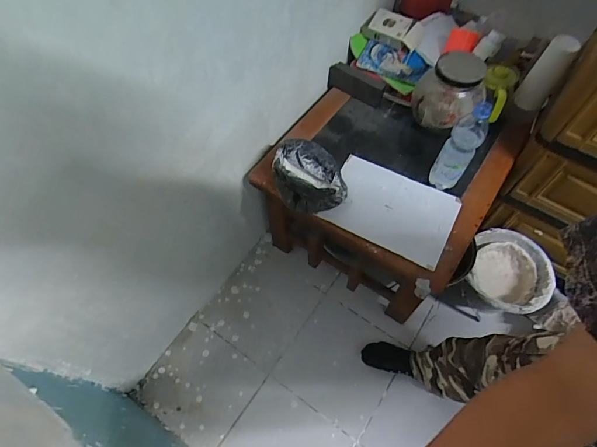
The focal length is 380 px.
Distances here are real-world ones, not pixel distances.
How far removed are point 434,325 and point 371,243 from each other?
44.7 centimetres

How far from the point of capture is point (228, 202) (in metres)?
0.92

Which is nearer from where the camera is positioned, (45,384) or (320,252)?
(45,384)

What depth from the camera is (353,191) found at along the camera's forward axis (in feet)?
2.81

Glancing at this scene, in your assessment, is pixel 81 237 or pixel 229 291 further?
pixel 229 291

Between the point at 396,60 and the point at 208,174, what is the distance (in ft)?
1.98

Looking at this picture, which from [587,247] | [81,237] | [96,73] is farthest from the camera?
[81,237]

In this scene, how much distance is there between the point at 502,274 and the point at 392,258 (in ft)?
1.65

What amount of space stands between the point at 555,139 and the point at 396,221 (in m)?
0.39

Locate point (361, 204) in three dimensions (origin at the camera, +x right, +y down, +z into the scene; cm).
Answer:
(14.0, -4.2, 85.1)

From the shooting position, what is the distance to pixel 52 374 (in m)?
0.71

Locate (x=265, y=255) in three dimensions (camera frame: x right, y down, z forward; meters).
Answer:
(-0.102, 0.099, 1.185)

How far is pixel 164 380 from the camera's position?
1.01 metres

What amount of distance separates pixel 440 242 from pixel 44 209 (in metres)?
0.73

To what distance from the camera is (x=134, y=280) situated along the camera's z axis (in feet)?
2.58

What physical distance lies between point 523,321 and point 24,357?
1190 mm

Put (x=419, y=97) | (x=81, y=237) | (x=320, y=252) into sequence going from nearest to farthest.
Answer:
1. (x=81, y=237)
2. (x=419, y=97)
3. (x=320, y=252)

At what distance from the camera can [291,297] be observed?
3.678 ft

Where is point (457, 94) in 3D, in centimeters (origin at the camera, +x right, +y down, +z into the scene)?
(36.5, -29.7, 87.6)

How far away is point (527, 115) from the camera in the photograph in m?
0.99

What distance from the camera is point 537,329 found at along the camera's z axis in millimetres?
1027

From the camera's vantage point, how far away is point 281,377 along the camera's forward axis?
1.02m

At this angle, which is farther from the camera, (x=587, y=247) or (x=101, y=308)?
(x=101, y=308)
